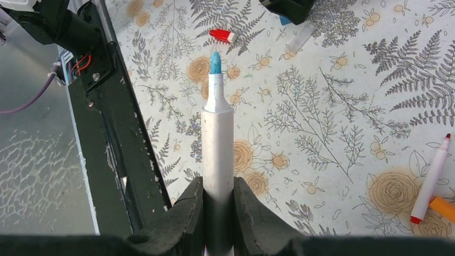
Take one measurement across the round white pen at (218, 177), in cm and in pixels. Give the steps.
Actual size: about 1.2 cm
Edge pixels: (203, 177), (233, 177)
Size in pixels = 233 - 203 = 30 px
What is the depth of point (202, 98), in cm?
41.2
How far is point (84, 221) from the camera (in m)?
0.453
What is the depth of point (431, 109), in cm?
28.5
